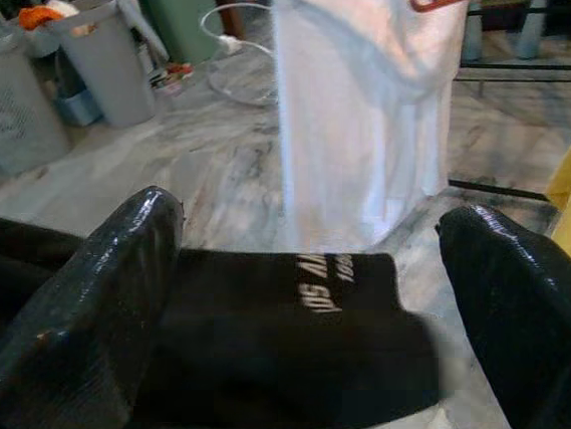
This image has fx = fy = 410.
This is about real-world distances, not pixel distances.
Give me the direct distance from the point at column 445, row 149 to the point at column 54, row 294. No need to be exact. 78 cm
Can you tell me which is farther away, the point at column 433, row 96 or the point at column 219, row 195? the point at column 219, row 195
Has the point at column 54, row 294 got more than 2 cm of space between it and the camera? Yes or no? yes
depth of the point at column 209, row 241 relative to the point at column 445, row 149, how much more
No need to be exact. 40 cm
Could you estimate how far the point at column 154, row 240 is from the camera? No need to be exact. 8 cm
